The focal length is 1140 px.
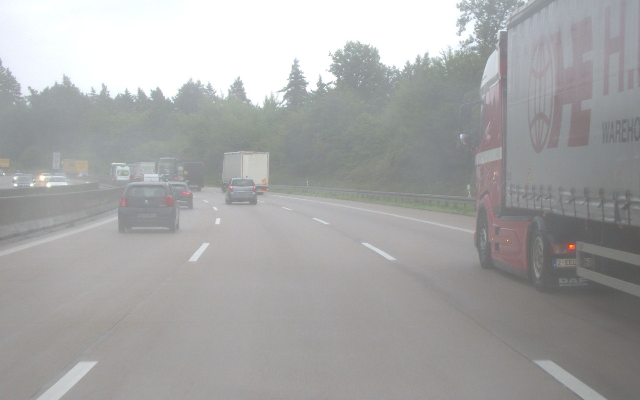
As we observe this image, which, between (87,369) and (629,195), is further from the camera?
(629,195)

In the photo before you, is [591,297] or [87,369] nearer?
[87,369]

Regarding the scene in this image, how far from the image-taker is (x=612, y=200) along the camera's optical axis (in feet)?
39.6

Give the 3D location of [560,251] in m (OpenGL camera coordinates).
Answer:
(3.03, -0.69, -14.29)

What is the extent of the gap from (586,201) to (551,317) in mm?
1479

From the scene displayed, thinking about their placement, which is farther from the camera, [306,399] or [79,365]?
[79,365]

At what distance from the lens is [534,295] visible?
48.8 feet

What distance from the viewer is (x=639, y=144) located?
11.3m

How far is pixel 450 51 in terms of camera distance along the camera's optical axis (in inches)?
2993

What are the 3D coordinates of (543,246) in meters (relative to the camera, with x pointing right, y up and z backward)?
(3.09, -0.69, -15.62)

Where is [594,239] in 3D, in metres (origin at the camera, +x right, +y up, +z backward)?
(3.41, -0.53, -14.08)

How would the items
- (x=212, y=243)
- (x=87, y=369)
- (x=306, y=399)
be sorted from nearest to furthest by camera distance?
(x=306, y=399), (x=87, y=369), (x=212, y=243)

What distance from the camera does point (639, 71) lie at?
11.4 m

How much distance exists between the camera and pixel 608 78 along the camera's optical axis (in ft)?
40.4

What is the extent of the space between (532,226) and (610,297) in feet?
4.21

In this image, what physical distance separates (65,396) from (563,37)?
29.4 ft

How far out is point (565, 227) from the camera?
14.2m

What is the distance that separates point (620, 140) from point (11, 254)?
14.4 metres

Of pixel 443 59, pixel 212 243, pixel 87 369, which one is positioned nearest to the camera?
pixel 87 369

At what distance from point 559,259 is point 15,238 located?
1684 cm

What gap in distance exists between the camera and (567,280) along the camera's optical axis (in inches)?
559

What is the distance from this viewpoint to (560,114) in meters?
14.4

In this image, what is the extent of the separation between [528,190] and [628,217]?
4677mm
